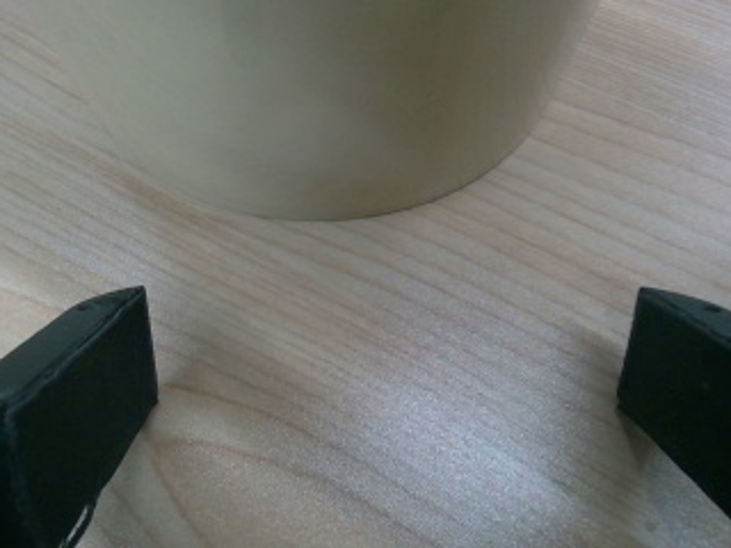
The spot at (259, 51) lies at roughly 7.1 cm from the camera.
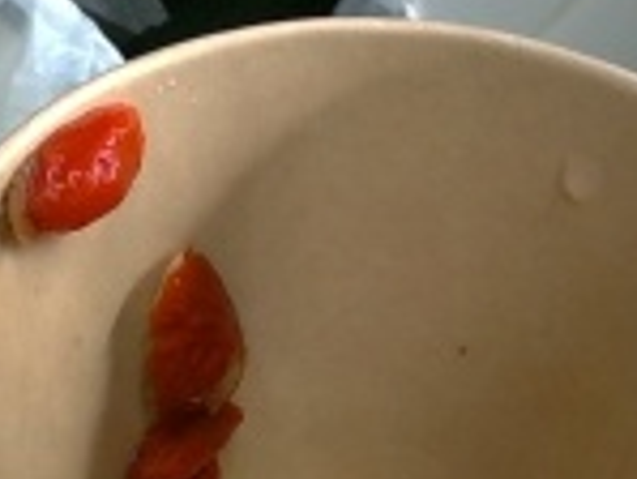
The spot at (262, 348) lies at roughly 12.6 cm from the camera.
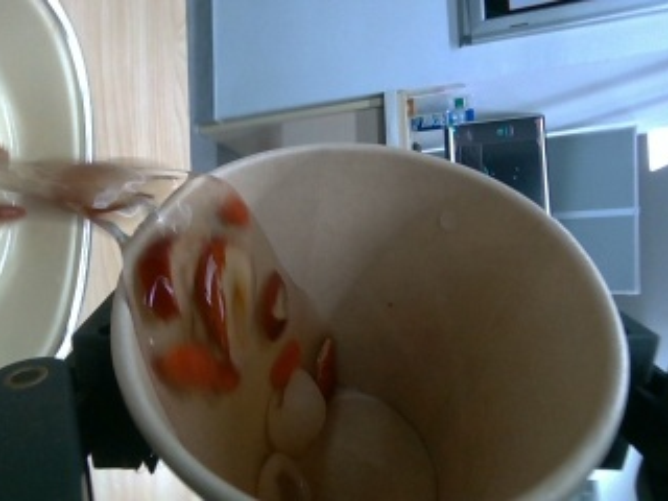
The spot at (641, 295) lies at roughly 202.8 cm from the camera.
